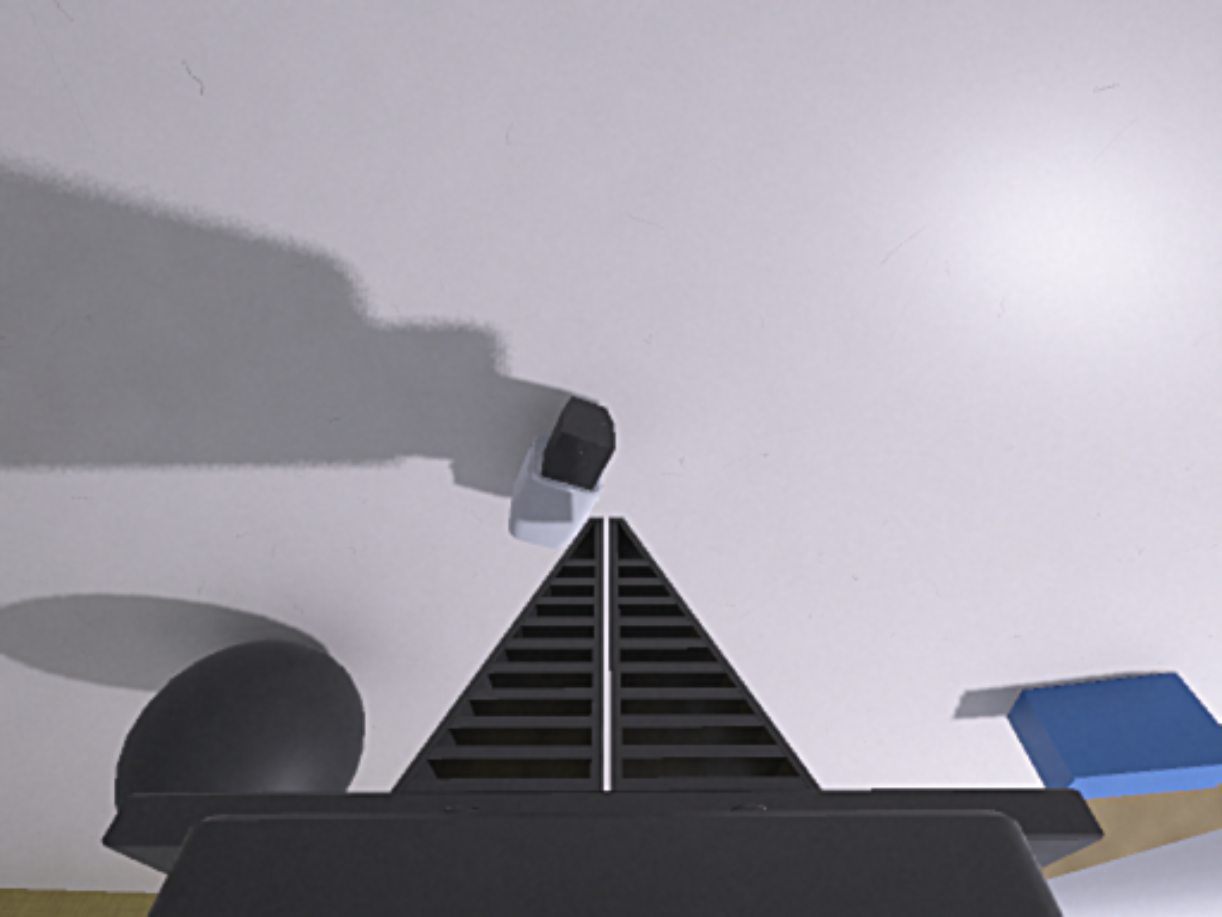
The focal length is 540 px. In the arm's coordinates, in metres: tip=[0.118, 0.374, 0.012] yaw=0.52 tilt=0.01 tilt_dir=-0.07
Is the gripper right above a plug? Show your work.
Plug: at (562, 476)
Where the gripper would land: (605, 457)
Offset right in the image ~ -0.009 m
Offset up in the image ~ 0.009 m, after correcting for the viewing angle (in raw pixels, the point is below the landing spot)
Image right, in the arm's axes = (cos(yaw), sin(yaw)) = (cos(0.52), sin(0.52)) = (0.868, 0.497)
Image up, in the arm's axes = (-sin(yaw), cos(yaw)) = (-0.497, 0.868)
Move = offset right * image right + offset up * image up = -0.009 * (0.868, 0.497) + 0.009 * (-0.497, 0.868) = (-0.012, 0.003) m
Target = tip + move = (0.118, 0.374) + (-0.012, 0.003) = (0.106, 0.377) m
Distance to move = sqrt((-0.012)**2 + 0.003**2) = 0.012 m
Lined up (within 0.02 m)? 0.012 < 0.02, so yes
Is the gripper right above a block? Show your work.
Block: at (1120, 736)
Where the gripper would land: (605, 457)
Offset right in the image ~ 0.202 m
Offset up in the image ~ -0.130 m
Image right, in the arm's axes = (cos(yaw), sin(yaw)) = (cos(0.52), sin(0.52)) = (0.868, 0.497)
Image up, in the arm's axes = (-sin(yaw), cos(yaw)) = (-0.497, 0.868)
Move = offset right * image right + offset up * image up = 0.202 * (0.868, 0.497) + (-0.130) * (-0.497, 0.868) = (0.240, -0.012) m
Target = tip + move = (0.118, 0.374) + (0.240, -0.012) = (0.358, 0.362) m
Distance to move = sqrt(0.240**2 + (-0.012)**2) = 0.240 m
Lined up (within 0.02 m)? 0.240 >= 0.02, so no
